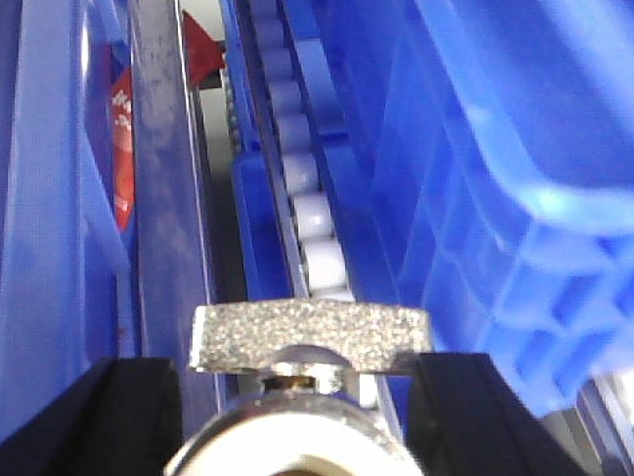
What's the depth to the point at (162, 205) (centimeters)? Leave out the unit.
36.3

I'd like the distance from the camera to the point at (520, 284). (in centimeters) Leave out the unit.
23.5

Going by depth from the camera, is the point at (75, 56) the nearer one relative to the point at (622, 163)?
Yes.

